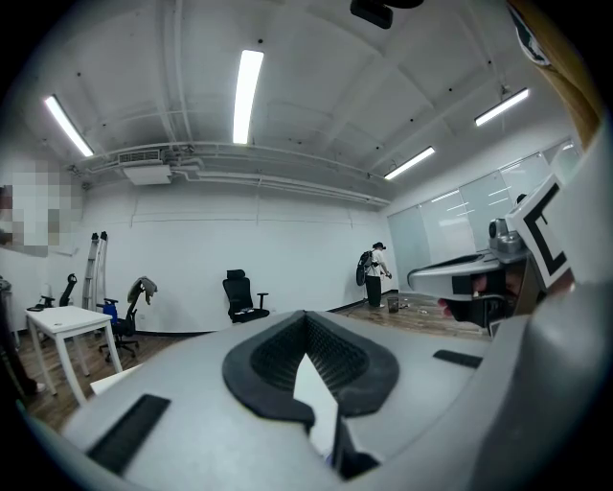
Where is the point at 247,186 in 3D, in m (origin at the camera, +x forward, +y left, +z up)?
(2.848, 1.215, 1.174)

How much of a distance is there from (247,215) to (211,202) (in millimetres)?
763

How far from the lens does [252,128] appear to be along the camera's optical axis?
2.259 m

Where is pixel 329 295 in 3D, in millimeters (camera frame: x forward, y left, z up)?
(3116, -549, -1226)

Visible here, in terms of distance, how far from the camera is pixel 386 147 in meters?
2.933

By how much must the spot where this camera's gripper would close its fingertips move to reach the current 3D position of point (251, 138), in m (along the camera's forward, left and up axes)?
(1.825, 0.854, 1.694)

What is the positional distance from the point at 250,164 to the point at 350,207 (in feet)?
9.130

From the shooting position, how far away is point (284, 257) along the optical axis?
9.423 ft

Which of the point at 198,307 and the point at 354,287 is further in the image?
the point at 354,287

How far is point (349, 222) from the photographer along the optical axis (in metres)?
3.773

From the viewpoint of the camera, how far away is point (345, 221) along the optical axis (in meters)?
3.724

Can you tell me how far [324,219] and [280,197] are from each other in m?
1.169

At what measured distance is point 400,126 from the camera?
7.674ft

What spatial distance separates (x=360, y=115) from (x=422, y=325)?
3.864 meters

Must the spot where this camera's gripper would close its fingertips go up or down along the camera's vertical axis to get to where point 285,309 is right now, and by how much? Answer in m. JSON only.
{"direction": "down", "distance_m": 1.282}

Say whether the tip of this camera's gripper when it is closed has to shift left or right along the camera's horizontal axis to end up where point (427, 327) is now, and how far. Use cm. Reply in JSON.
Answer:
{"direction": "right", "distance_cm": 177.5}

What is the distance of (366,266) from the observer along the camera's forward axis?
3.153 metres

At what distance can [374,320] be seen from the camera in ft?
7.419

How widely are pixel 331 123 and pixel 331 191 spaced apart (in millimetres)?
1439

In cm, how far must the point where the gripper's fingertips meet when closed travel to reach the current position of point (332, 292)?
331.6

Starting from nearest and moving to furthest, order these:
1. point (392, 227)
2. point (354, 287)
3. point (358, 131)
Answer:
point (358, 131), point (354, 287), point (392, 227)

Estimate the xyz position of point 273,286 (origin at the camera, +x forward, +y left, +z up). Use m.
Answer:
(2.666, 0.599, -0.858)

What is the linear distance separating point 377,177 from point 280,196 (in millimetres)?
3033

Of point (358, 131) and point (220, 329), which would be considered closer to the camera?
point (220, 329)

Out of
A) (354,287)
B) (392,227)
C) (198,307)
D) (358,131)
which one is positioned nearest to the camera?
(198,307)

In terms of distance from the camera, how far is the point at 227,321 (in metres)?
2.172

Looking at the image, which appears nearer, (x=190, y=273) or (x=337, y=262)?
(x=190, y=273)
